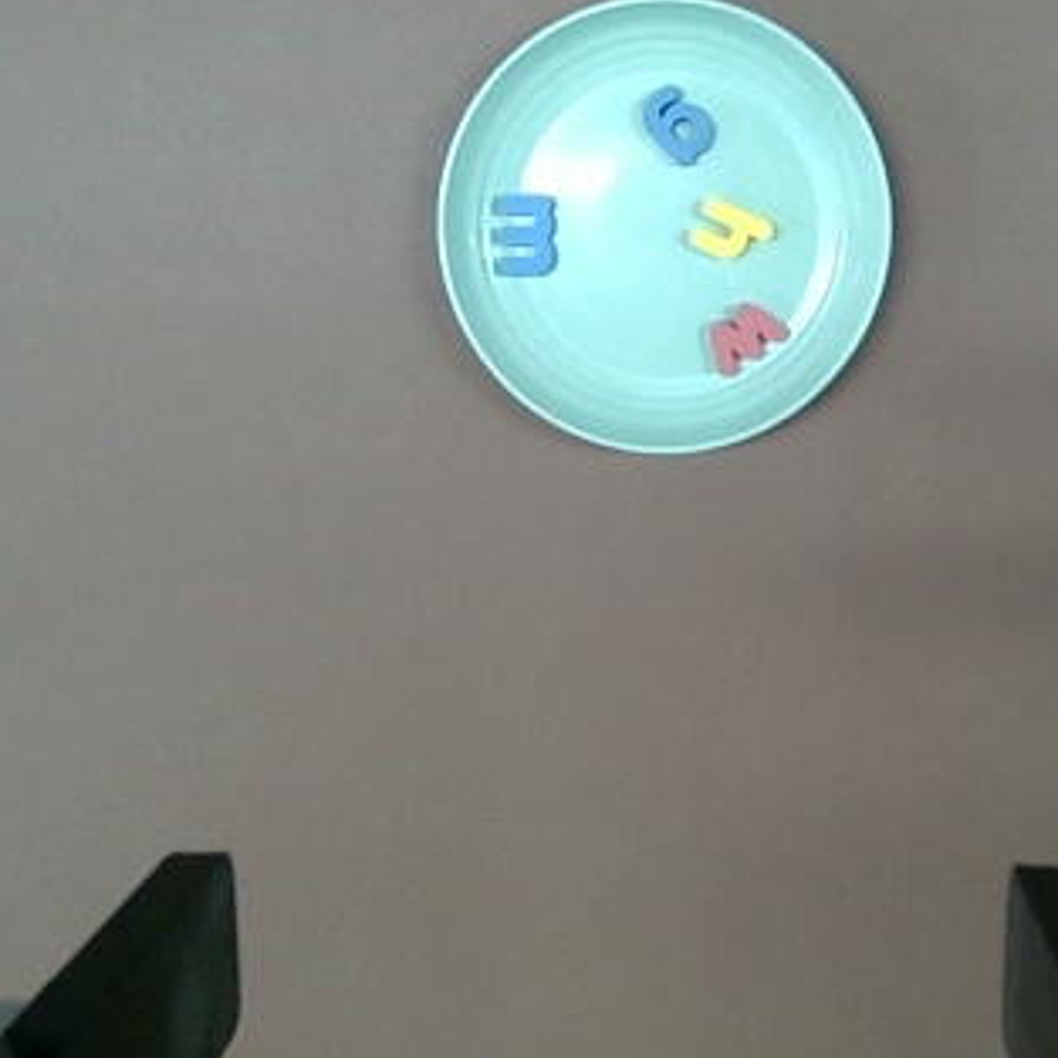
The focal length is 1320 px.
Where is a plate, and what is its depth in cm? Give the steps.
Position in the image: (664, 180)
Endpoints: (437, 223), (890, 223)
Size in pixels = 890 - 437 = 453 px
Actual size ≈ 19.9 cm
Depth = focal length * actual size / size in pixels = 1320 * 19.9 / 453 = 58.0 cm
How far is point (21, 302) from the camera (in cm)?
60.6
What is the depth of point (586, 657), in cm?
63.1
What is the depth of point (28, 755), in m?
0.640
